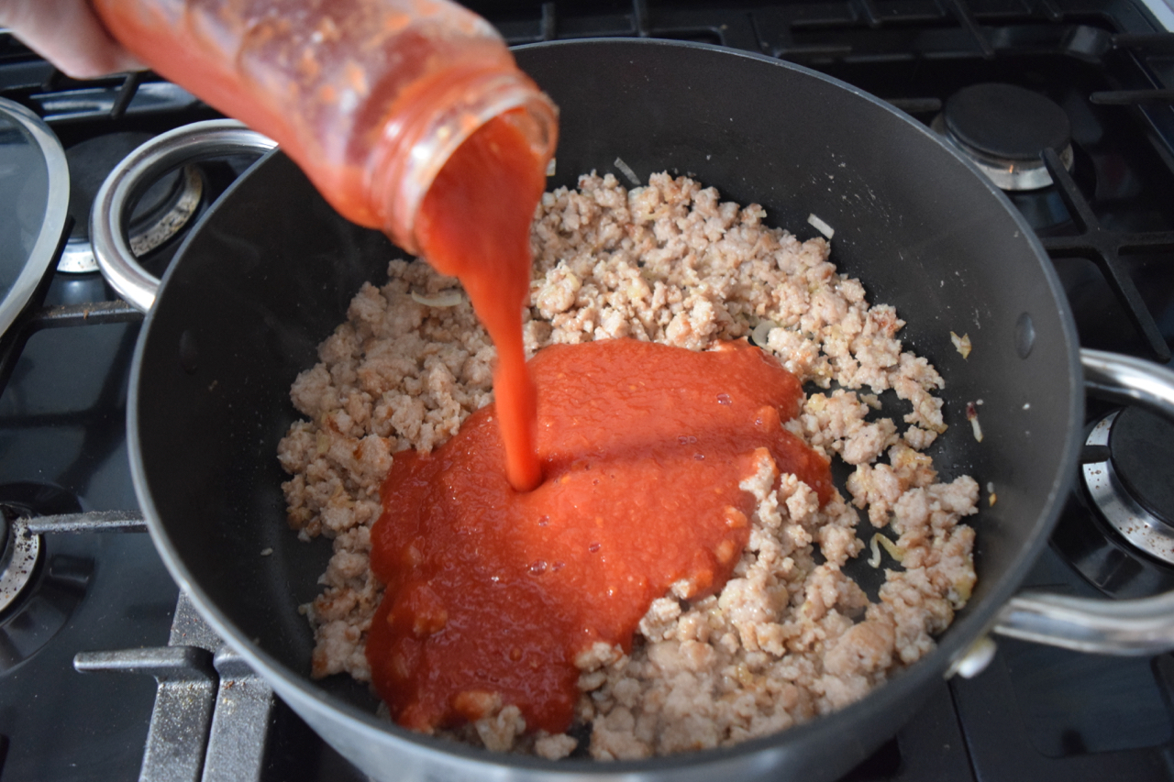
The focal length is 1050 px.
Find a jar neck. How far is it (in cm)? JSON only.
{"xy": [445, 134], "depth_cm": 25.7}
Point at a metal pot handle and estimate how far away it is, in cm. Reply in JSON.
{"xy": [143, 174], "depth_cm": 34.3}
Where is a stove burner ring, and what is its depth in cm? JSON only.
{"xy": [1006, 133], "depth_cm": 41.4}
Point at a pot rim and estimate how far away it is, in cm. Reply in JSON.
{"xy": [662, 764], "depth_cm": 23.6}
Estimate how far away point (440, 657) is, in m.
0.331
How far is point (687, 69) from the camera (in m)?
0.399
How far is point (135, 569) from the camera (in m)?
0.357
